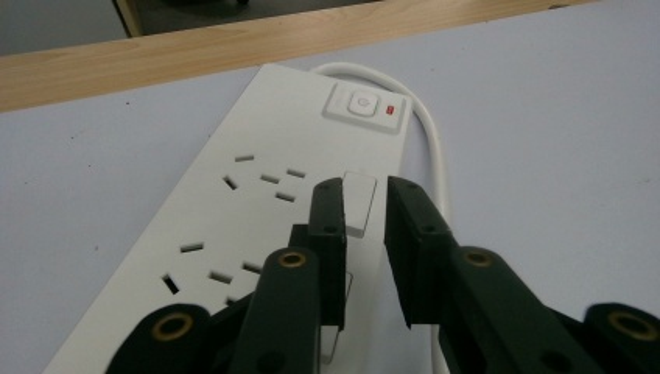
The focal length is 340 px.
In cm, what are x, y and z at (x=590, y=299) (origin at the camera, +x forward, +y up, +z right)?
(14.5, -4.9, 11.3)

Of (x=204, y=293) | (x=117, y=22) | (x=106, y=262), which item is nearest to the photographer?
(x=204, y=293)

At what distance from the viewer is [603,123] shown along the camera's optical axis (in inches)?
8.54

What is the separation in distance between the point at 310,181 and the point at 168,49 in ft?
0.67

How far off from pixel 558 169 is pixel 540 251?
6.0cm

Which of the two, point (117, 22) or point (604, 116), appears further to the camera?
point (117, 22)

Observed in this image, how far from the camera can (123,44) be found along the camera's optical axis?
264 mm

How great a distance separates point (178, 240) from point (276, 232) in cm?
3.5

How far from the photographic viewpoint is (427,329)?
133 mm

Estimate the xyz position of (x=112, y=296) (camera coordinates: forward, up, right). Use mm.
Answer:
(106, -35, -69)

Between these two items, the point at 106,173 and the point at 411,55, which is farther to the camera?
the point at 411,55

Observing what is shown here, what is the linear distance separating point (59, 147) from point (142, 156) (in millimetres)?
43

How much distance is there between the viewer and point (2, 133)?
17.3cm

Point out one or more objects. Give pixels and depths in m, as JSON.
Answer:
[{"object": "red light", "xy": [389, 109], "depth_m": 0.168}, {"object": "white power strip", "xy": [257, 194], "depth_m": 0.134}, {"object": "small white block", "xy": [358, 204], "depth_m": 0.133}]

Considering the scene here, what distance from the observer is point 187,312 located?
61mm

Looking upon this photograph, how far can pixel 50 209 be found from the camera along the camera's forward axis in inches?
5.92

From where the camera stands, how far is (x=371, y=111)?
0.541 ft

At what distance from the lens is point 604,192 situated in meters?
0.18
